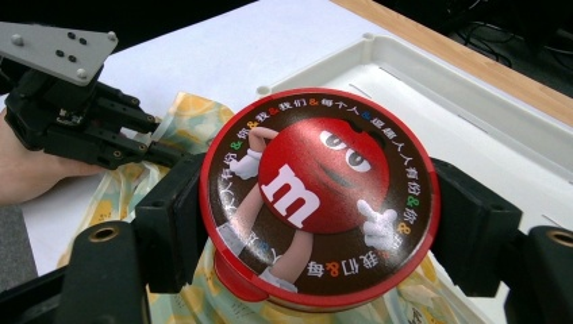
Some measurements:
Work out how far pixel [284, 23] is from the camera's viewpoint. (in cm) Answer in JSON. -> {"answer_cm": 45.8}
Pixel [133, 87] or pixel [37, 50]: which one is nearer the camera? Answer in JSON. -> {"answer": "pixel [37, 50]"}
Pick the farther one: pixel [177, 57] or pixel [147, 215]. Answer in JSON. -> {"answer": "pixel [177, 57]"}
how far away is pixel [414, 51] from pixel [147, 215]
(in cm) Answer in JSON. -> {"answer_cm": 36.1}
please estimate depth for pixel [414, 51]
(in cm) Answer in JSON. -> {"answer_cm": 34.4}
